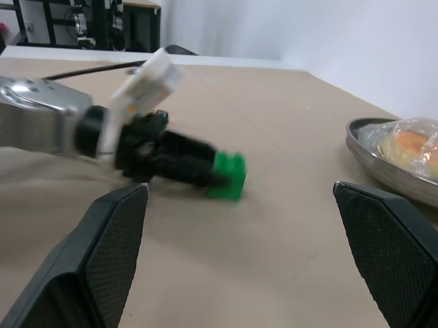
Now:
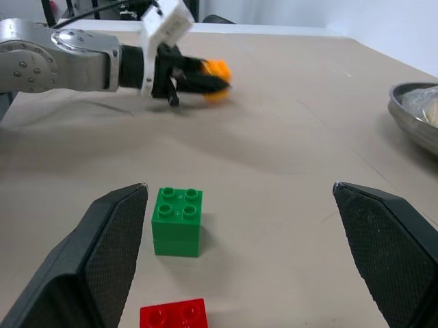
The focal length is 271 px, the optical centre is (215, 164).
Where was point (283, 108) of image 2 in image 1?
[249, 143]
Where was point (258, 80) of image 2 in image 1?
[223, 114]
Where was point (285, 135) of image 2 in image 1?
[253, 172]
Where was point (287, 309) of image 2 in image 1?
out of view
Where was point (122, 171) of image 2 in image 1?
hidden
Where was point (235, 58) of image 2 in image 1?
[199, 91]
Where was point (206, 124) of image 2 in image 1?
hidden
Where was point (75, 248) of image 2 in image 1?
on the gripper
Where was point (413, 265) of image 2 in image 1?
on the gripper
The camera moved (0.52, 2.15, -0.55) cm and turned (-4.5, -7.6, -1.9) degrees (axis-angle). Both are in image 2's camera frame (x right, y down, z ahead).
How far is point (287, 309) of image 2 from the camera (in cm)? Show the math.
Same point in image 1: out of view, so can't triangulate
Estimated depth ≈ 17.6 cm
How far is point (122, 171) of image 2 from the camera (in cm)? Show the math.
Same point in image 1: hidden, so can't triangulate
Estimated depth ≈ 26.6 cm
